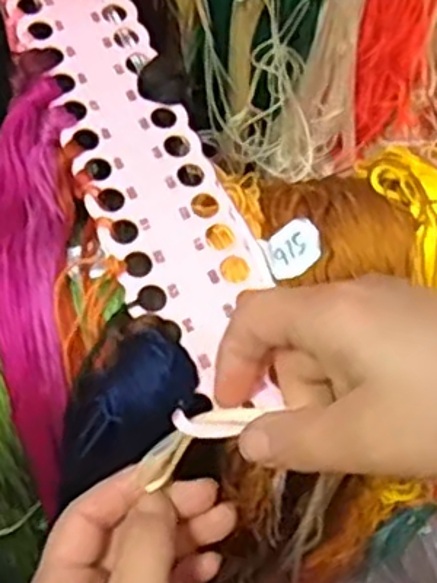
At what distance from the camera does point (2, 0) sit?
39.4 cm

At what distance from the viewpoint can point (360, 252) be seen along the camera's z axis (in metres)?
0.371

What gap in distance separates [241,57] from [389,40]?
93 millimetres

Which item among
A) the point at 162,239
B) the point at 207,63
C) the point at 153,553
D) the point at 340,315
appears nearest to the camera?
the point at 340,315

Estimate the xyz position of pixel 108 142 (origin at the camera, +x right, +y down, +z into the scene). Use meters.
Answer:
(-0.048, -0.065, 0.373)

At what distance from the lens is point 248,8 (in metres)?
0.444

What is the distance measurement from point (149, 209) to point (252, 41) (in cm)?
14.9

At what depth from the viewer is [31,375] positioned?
338 mm

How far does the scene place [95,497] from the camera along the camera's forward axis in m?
0.350

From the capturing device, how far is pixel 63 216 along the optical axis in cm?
36.5

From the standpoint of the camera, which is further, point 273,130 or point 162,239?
point 273,130

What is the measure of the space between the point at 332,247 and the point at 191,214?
62 millimetres

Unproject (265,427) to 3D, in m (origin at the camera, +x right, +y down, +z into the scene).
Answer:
(0.016, 0.047, 0.308)

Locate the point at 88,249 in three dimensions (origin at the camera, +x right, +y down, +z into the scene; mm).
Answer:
(-54, -17, 356)

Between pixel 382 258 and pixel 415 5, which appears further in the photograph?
pixel 415 5

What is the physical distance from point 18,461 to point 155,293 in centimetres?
9.0

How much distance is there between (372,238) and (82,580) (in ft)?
0.587

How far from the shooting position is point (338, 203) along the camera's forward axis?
1.241ft

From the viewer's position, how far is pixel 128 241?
0.357 metres

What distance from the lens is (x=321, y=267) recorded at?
0.359 meters

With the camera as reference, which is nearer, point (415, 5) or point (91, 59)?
point (91, 59)

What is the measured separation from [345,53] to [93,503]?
28.3 centimetres

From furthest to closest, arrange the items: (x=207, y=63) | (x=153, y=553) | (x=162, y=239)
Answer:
1. (x=207, y=63)
2. (x=162, y=239)
3. (x=153, y=553)
